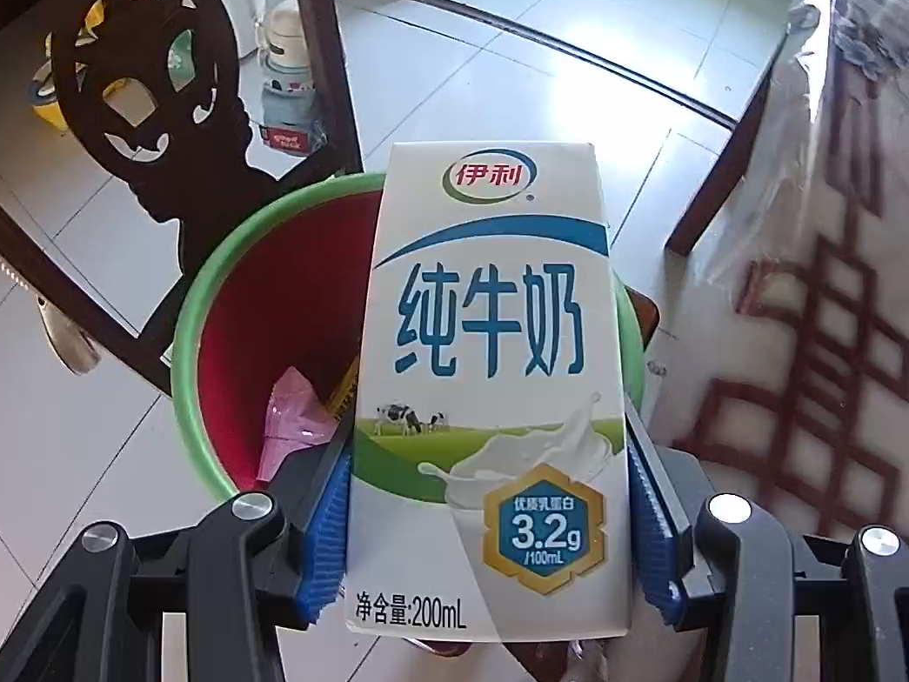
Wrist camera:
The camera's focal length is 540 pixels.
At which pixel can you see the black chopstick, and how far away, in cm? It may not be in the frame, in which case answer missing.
missing
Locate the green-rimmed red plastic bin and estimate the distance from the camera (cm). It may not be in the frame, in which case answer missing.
(231, 297), 28.4 centimetres
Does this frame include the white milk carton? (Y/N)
Y
